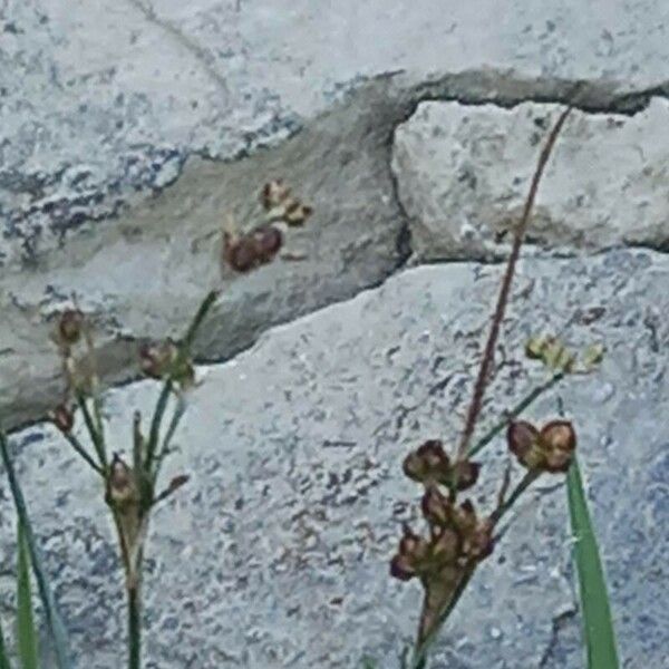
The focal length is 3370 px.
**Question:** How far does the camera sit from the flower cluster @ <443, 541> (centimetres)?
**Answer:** Maybe 29.6 centimetres.

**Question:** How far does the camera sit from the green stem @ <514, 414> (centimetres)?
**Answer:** Maybe 32.8 centimetres.

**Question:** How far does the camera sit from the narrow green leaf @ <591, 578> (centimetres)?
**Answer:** Maybe 33.8 centimetres.

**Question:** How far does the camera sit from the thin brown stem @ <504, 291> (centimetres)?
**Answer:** Maybe 31.8 centimetres.

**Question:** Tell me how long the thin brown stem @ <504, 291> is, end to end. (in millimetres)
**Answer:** I'd guess 34 millimetres.

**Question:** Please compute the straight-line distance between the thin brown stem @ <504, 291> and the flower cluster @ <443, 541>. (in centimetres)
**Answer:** Best guess: 3.2 centimetres.

